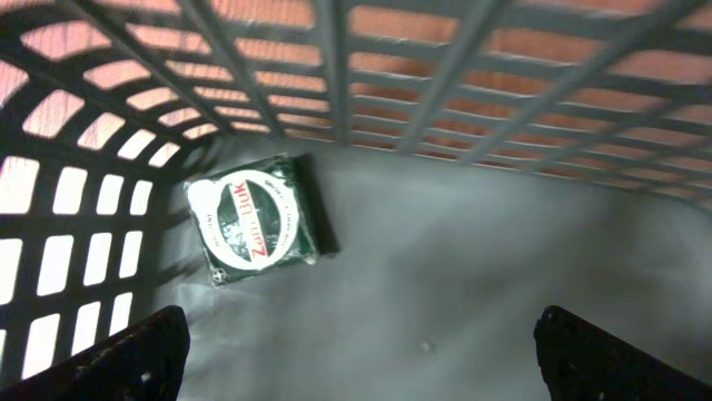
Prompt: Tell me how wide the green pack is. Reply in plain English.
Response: It's about 2.4 inches across.

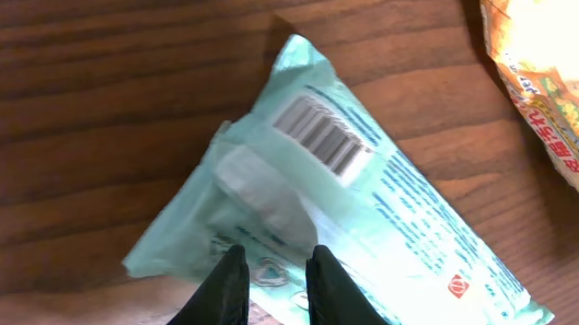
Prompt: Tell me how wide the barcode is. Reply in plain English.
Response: It's about 0.5 inches across.

